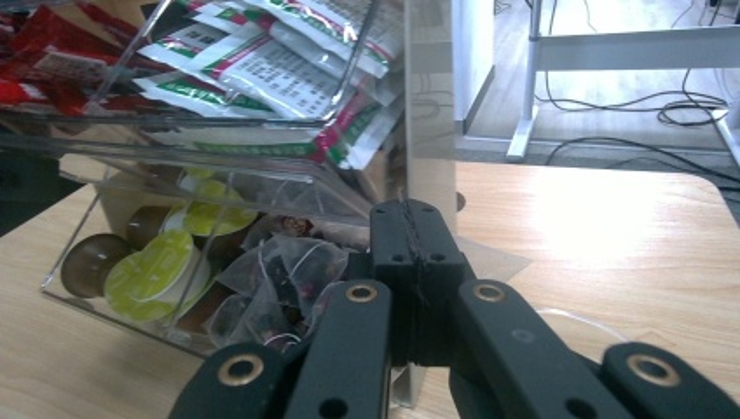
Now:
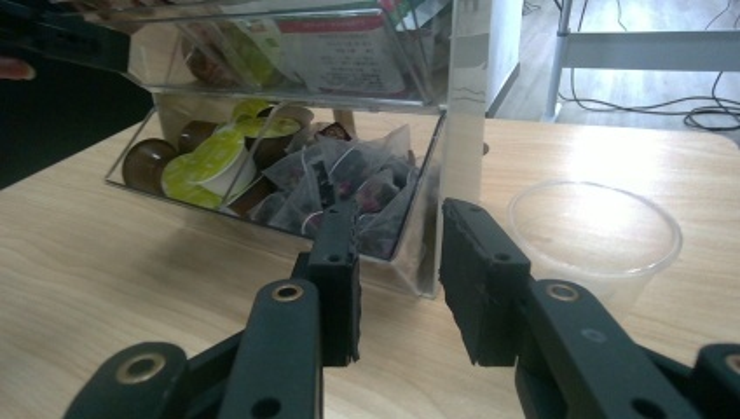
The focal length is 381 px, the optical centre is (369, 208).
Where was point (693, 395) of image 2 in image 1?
on the gripper
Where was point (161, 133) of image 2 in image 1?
[107, 224]
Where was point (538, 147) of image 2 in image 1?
[516, 197]
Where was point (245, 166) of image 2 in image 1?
[198, 269]
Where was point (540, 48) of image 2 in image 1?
[513, 48]
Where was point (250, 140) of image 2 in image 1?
[202, 239]
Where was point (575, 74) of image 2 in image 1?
[549, 76]
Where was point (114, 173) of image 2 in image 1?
[52, 278]
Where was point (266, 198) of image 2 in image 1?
[223, 302]
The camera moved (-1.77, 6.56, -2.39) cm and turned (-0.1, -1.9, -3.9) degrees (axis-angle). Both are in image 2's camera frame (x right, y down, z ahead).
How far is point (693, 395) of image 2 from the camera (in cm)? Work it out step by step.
Match in image 1: it moves with the camera, so can't triangulate
Depth ~ 5.6 cm
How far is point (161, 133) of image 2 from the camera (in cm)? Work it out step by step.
Match in image 1: (107, 224)
Lens distortion: small
Corrected for the turn = (107, 224) rotated by (0.1, 1.9, 3.9) degrees = (125, 206)
Disparity in y = 206 - 133 = 73 px
Pixels from centre = 206 - 208 = -2 px
Depth = (focal length * move down - pixels from centre * move ahead) / disparity = (381 * 6.56 - (-2) * (-2.39)) / 73 = (2499.36 - 4.78) / 73 = 2494.58 / 73 = 34.2 cm
